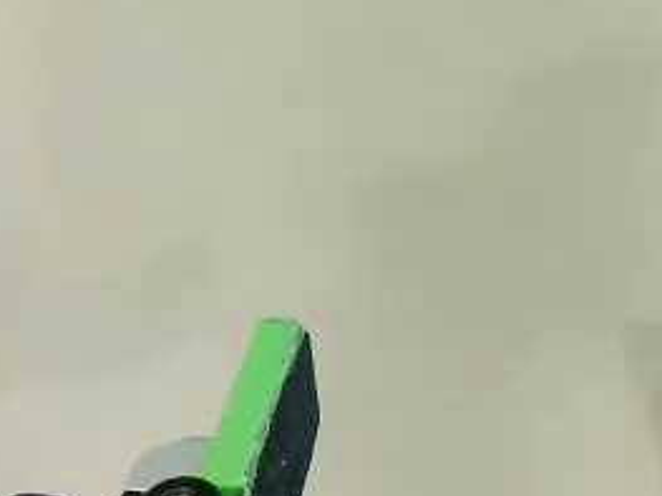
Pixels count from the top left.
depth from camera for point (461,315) approx. 38.2 centimetres
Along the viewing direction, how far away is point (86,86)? approx. 34.2 centimetres
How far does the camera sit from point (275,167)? approx. 35.4 centimetres
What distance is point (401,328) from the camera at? approx. 38.7 centimetres
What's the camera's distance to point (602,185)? approx. 35.0 centimetres
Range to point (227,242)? approx. 37.1 centimetres
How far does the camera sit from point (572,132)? approx. 34.0 centimetres
